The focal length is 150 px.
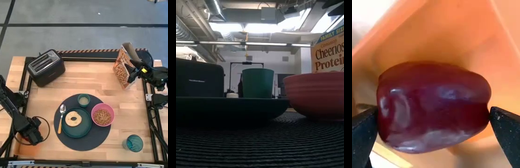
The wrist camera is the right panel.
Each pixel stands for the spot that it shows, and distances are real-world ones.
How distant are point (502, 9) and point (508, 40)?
0.027m

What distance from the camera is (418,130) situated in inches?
3.61

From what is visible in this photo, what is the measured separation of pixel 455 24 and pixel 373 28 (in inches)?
2.66

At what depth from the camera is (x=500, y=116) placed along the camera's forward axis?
0.319 feet

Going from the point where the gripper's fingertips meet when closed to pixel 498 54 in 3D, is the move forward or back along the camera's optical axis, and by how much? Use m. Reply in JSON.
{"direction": "forward", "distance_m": 0.030}

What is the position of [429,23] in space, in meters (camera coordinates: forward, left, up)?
(0.122, 0.005, 0.049)

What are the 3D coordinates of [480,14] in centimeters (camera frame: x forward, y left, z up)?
(11.9, -3.3, 5.3)

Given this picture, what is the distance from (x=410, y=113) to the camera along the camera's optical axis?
90 millimetres

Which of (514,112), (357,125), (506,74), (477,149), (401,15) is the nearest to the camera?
(357,125)

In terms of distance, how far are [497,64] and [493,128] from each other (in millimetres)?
65

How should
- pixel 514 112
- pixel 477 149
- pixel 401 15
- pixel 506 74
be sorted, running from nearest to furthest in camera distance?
pixel 401 15 → pixel 506 74 → pixel 514 112 → pixel 477 149

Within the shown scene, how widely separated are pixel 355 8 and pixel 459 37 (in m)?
0.090

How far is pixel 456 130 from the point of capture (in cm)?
9.8

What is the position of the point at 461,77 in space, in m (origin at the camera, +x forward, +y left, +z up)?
(0.101, -0.016, 0.004)

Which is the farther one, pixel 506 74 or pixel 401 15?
pixel 506 74

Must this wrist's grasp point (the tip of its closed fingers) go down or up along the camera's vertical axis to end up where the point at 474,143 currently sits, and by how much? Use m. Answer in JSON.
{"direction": "down", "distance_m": 0.060}

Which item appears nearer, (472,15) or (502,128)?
(502,128)

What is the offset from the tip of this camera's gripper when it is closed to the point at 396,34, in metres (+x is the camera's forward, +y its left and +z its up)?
(0.015, 0.032, 0.062)

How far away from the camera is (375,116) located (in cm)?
9.2

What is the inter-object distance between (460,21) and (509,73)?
0.071 metres

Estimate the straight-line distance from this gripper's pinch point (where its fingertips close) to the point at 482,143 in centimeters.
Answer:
13.2

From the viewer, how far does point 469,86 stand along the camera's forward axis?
3.96 inches

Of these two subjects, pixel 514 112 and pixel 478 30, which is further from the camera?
pixel 514 112

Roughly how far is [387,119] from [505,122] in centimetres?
7.1

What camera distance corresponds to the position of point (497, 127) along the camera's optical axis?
10.0 centimetres

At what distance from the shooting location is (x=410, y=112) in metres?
0.090

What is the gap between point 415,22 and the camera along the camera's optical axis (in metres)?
0.121
